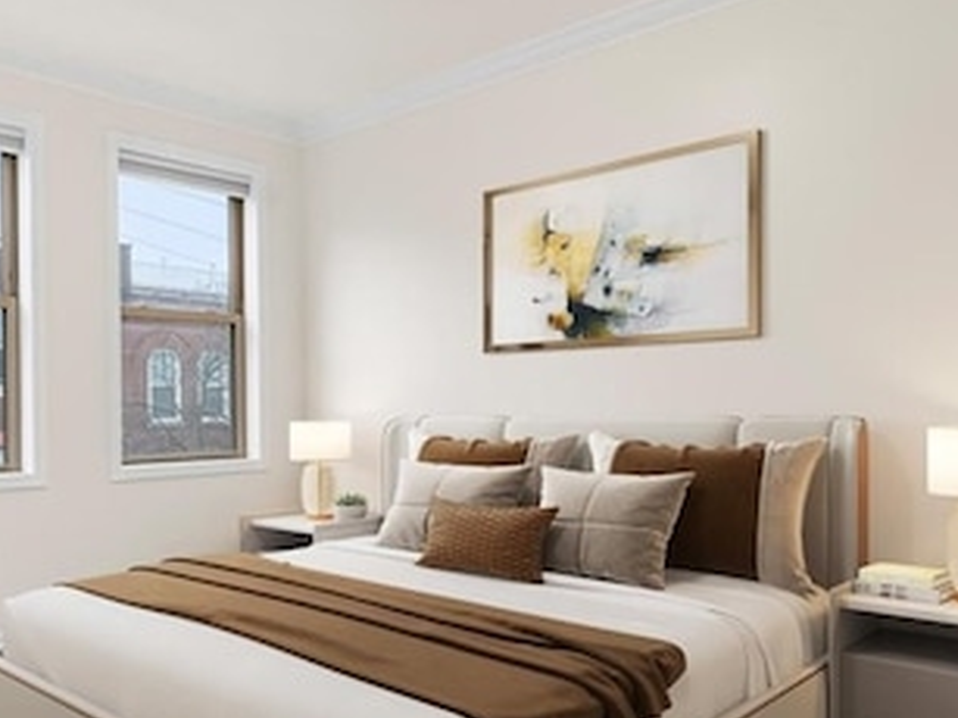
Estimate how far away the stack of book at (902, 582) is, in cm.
287.1
